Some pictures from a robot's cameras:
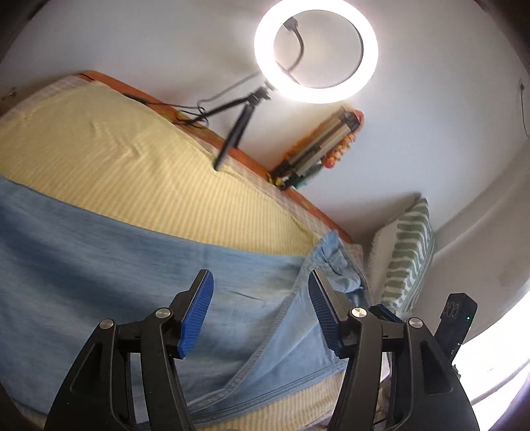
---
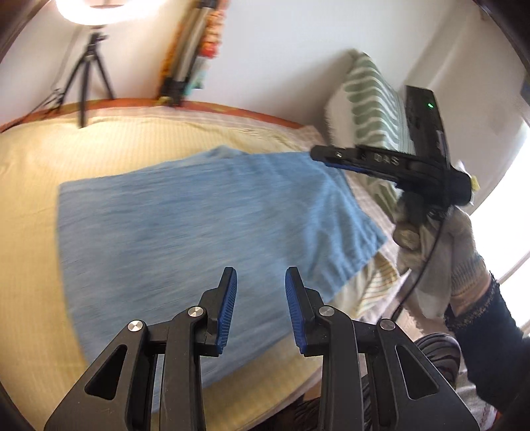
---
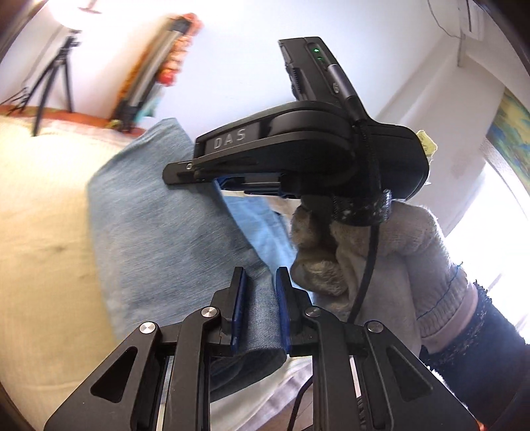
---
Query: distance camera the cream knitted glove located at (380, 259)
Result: around 89 mm
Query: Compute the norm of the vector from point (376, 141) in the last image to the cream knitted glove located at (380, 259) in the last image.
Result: around 57 mm
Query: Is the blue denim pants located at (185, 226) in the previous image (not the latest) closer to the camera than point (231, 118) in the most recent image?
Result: yep
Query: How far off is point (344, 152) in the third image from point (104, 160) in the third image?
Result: around 370 mm
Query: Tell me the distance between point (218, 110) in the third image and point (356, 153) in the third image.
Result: around 575 mm
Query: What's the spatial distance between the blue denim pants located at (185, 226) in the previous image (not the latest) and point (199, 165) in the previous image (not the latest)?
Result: around 104 mm
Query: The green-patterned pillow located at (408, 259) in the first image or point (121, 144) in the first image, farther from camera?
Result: the green-patterned pillow located at (408, 259) in the first image
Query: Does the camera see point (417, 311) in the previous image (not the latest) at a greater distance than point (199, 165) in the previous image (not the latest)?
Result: nope
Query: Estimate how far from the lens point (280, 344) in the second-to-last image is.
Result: around 185 mm
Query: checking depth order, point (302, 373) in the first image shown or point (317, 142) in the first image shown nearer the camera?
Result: point (302, 373) in the first image shown
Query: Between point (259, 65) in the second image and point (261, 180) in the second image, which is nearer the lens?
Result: point (261, 180) in the second image
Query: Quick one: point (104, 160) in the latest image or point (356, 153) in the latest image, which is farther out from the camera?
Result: point (104, 160) in the latest image
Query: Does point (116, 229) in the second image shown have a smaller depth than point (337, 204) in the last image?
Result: nope
